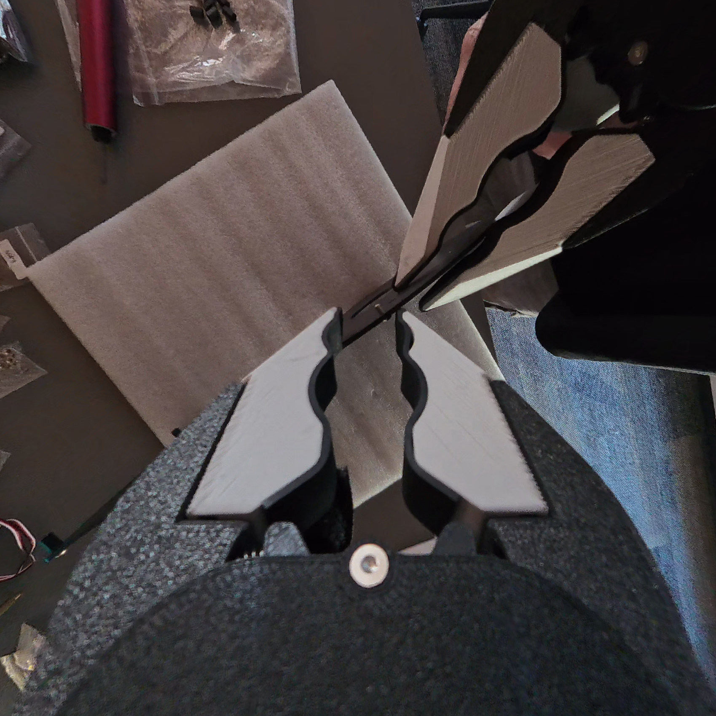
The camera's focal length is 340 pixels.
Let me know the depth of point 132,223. The depth is 27.3 cm.
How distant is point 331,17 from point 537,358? Straight line: 141.7 cm.
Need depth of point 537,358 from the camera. 140.1 cm from the camera.
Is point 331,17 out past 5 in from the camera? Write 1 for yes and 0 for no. 1
